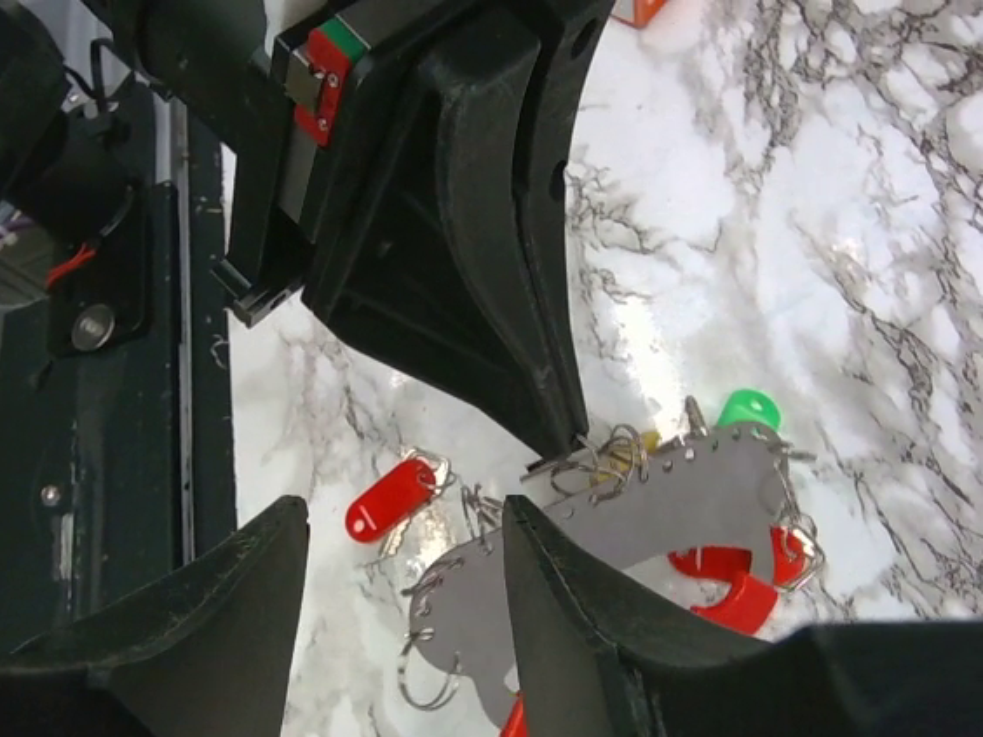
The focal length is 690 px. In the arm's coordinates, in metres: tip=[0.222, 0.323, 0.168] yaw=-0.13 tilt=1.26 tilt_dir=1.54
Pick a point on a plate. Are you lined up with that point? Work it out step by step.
Plate: at (652, 525)
Going straight down, the gripper lands at: (483, 570)
Offset right in the picture ~ 0.055 m
Offset up in the picture ~ 0.014 m
Picture right, in the arm's axes = (cos(yaw), sin(yaw)) = (cos(-0.13), sin(-0.13)) = (0.992, -0.130)
Picture up, in the arm's axes = (-sin(yaw), cos(yaw)) = (0.130, 0.992)
Move = offset right * picture right + offset up * picture up = 0.055 * (0.992, -0.130) + 0.014 * (0.130, 0.992) = (0.056, 0.007) m
New position = tip + move = (0.222, 0.323) + (0.056, 0.007) = (0.278, 0.330) m
Length of the move = sqrt(0.056**2 + 0.007**2) = 0.056 m
Lined up (within 0.02 m)? 0.056 >= 0.02, so no
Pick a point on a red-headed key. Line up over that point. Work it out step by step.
Red-headed key: at (393, 497)
Going straight down, the gripper lands at: (483, 570)
Offset right in the picture ~ -0.055 m
Offset up in the picture ~ 0.045 m
Picture right, in the arm's axes = (cos(yaw), sin(yaw)) = (cos(-0.13), sin(-0.13)) = (0.992, -0.130)
Picture up, in the arm's axes = (-sin(yaw), cos(yaw)) = (0.130, 0.992)
Move = offset right * picture right + offset up * picture up = -0.055 * (0.992, -0.130) + 0.045 * (0.130, 0.992) = (-0.049, 0.052) m
New position = tip + move = (0.222, 0.323) + (-0.049, 0.052) = (0.173, 0.375) m
Length of the move = sqrt((-0.049)**2 + 0.052**2) = 0.071 m
Lined up to begin with (within 0.02 m)? 0.071 >= 0.02, so no
